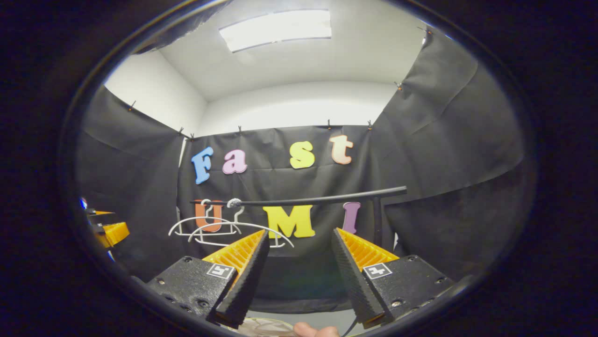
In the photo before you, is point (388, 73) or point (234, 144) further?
point (388, 73)

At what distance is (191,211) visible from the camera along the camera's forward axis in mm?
911

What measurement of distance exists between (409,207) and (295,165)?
0.877 m

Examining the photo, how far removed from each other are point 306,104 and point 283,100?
1.101 ft

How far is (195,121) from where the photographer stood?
66.70 inches

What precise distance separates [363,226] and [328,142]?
0.835m

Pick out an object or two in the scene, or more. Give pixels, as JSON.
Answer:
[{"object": "black upright post", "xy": [377, 215]}]

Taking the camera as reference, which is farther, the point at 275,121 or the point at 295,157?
the point at 275,121

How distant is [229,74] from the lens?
159.6cm

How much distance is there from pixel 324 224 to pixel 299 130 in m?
0.904

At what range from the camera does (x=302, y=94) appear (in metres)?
1.884

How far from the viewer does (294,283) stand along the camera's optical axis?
825 millimetres

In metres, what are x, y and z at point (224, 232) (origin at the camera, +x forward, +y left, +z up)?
(0.880, 0.543, -0.490)

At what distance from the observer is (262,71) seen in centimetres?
170.5

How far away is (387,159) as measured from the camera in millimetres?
1012

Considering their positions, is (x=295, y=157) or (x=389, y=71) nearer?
(x=295, y=157)

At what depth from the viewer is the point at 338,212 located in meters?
1.025

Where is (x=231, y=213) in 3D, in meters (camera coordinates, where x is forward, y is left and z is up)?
(0.912, 0.470, -0.320)
